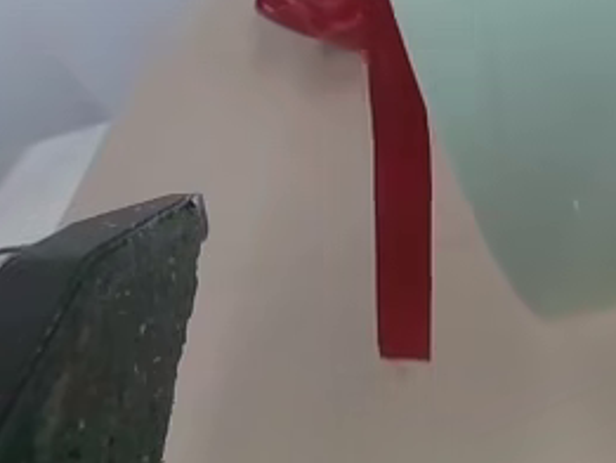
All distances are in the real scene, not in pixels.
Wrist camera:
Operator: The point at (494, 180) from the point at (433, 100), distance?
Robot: Approximately 1.2 centimeters
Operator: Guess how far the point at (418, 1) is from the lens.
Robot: Approximately 8.9 centimeters
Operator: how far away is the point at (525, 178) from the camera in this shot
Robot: Approximately 10.0 centimeters
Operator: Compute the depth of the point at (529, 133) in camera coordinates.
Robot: Approximately 9.5 centimeters
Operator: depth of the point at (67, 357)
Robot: Approximately 7.3 centimeters
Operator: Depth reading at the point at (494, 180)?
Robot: Approximately 10.0 centimeters
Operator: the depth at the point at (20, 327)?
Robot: Approximately 7.2 centimeters
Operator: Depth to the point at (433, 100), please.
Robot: Approximately 9.4 centimeters
